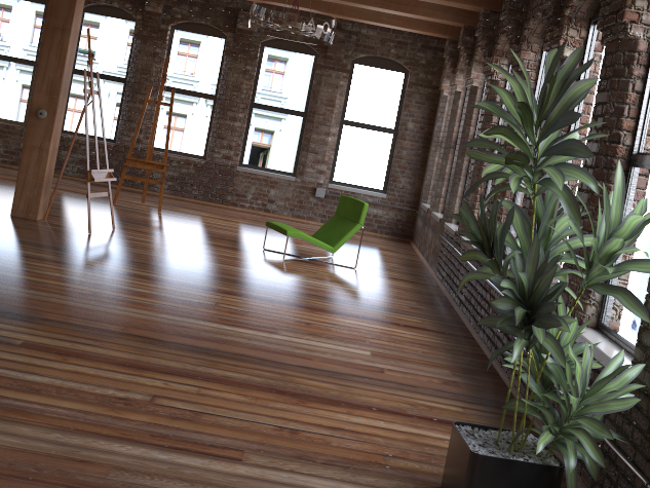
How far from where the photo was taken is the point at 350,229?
34.6 ft

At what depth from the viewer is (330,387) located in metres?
5.65

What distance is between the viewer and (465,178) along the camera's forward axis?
1110 cm

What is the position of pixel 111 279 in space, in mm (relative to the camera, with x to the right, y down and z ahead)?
(-1749, 288, 7572)

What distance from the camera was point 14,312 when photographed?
6.02 m

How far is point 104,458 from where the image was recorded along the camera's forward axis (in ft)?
13.1

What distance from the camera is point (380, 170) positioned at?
48.3ft

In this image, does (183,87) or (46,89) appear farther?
(183,87)

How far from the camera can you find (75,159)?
47.8 feet

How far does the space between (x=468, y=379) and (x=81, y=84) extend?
10.1m

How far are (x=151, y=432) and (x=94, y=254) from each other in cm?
446

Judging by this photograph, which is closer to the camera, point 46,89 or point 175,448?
point 175,448

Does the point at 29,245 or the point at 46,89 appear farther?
the point at 46,89

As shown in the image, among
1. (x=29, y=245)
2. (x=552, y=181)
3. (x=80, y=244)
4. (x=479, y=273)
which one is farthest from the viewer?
(x=80, y=244)

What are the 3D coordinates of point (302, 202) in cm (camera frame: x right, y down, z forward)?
(-36, -66, 1464)

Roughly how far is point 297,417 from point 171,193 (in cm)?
1008

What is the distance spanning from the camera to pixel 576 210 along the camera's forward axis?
3.68 metres

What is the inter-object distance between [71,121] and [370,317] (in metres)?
8.46

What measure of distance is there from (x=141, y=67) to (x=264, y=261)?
5788 mm

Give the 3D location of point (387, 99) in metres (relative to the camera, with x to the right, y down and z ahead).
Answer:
(1.02, -2.35, 14.61)

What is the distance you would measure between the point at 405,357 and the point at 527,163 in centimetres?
326

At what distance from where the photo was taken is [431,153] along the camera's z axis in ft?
46.3

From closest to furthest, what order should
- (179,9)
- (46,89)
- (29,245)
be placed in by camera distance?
(29,245) < (46,89) < (179,9)
